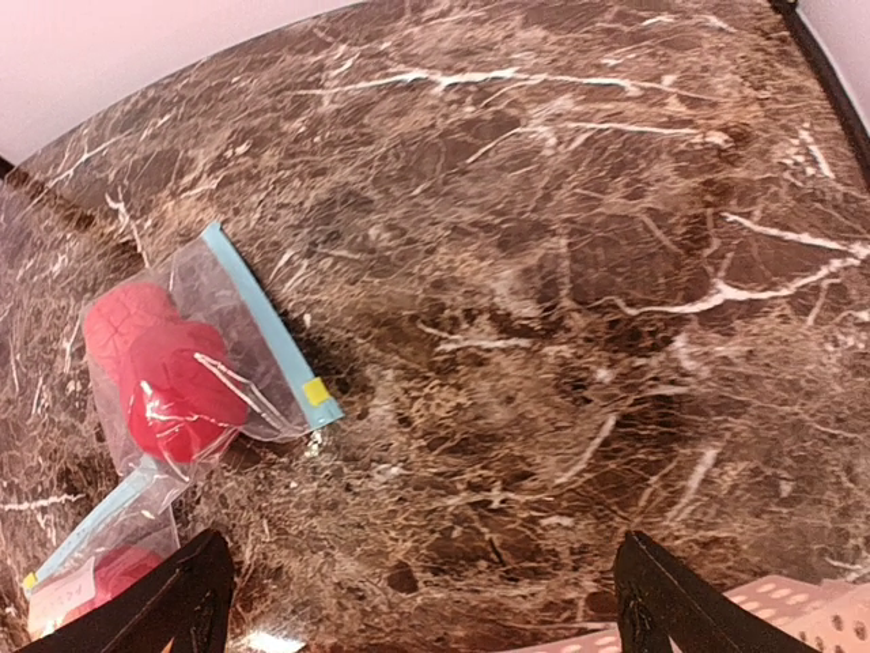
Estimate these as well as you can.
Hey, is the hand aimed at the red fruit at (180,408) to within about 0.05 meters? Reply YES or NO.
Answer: NO
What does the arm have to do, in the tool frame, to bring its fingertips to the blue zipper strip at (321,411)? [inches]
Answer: 1.9 inches to the left / 1.7 inches down / 4.6 inches forward
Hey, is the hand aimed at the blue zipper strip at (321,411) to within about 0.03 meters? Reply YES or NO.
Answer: NO
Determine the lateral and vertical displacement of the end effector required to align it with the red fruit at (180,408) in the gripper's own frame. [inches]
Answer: 4.6 inches to the left / 1.3 inches down
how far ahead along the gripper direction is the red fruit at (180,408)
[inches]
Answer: 4.0 inches
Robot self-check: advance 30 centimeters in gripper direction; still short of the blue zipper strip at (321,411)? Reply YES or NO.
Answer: NO
